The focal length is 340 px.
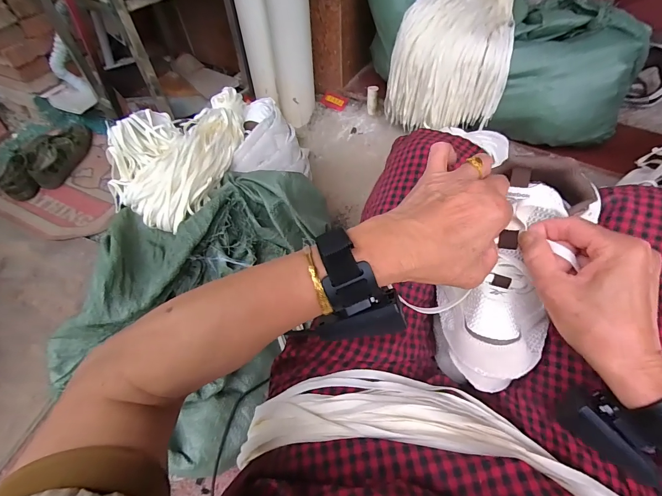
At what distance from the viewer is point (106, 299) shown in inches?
21.51

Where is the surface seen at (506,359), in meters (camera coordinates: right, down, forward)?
(0.159, 0.101, 0.306)

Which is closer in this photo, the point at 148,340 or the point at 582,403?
the point at 148,340

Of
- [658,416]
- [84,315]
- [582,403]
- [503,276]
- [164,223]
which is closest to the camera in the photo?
[658,416]

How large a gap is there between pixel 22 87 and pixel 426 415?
64.76 inches

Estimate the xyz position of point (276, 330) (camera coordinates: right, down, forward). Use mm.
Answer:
(-39, 58, 237)

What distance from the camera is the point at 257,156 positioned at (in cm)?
69.5

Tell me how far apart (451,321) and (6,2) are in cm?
150.8

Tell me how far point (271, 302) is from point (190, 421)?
469mm

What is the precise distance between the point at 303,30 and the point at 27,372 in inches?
42.81

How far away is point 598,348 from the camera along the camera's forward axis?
9.45 inches

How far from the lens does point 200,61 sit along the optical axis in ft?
4.246

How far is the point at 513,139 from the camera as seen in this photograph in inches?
35.03

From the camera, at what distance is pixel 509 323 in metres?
0.309

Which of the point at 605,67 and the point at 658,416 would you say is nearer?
the point at 658,416

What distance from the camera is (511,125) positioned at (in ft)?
2.778

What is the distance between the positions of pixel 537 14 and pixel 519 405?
0.873 metres

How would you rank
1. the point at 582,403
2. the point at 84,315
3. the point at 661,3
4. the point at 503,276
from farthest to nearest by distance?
1. the point at 661,3
2. the point at 84,315
3. the point at 503,276
4. the point at 582,403

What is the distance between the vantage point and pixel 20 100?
4.129ft

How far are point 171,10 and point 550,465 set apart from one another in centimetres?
152.9

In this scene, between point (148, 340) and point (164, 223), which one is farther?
point (164, 223)

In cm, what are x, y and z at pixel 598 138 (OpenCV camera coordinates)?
(62.9, -25.7, 79.7)

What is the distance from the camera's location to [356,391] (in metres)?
0.314
